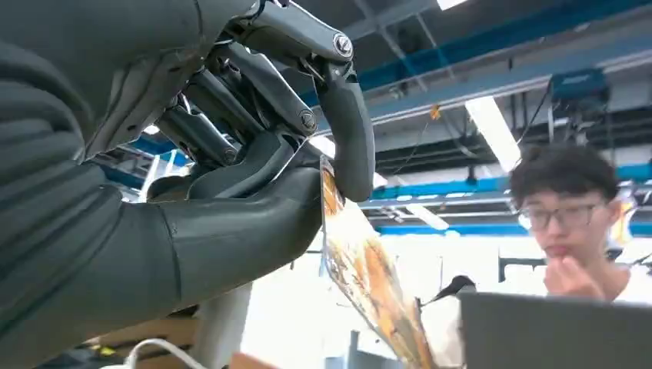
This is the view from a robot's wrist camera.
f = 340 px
Distance of the spot at 304,280 from the lens (m)?
0.629 meters
Is the gap between the camera and the spot at 319,317 smaller than 0.3 meters? Reply YES or NO.
NO
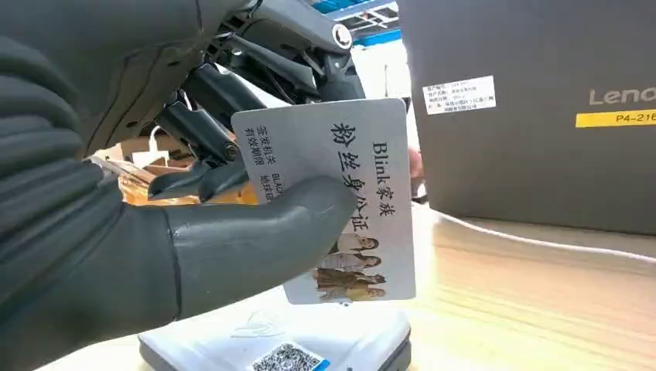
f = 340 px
Distance of the spot at 466,221 from the lens (m)?
0.343 meters
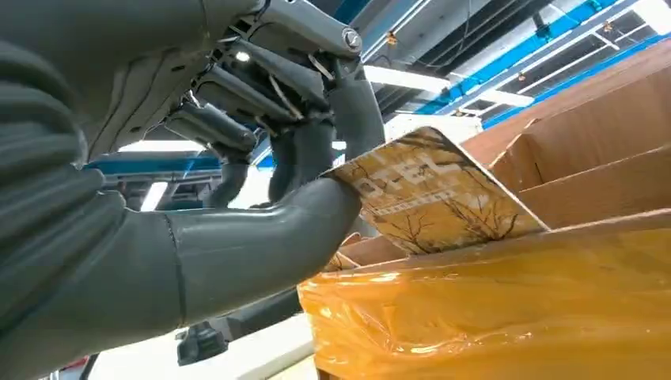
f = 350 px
Distance of the spot at 604,146 from the lens (m)?
0.177 meters
